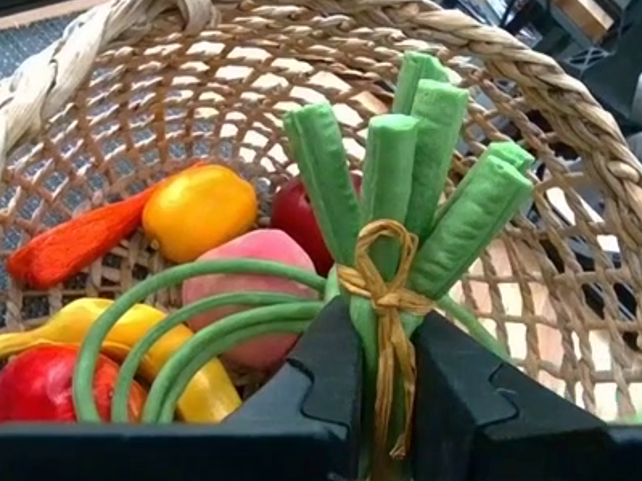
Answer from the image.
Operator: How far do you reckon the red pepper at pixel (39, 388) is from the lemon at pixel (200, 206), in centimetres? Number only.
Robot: 12.4
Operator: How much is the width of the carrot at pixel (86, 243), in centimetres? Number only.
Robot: 2.5
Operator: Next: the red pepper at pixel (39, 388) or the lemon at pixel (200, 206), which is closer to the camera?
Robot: red pepper
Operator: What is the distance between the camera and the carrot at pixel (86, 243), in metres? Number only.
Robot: 0.273
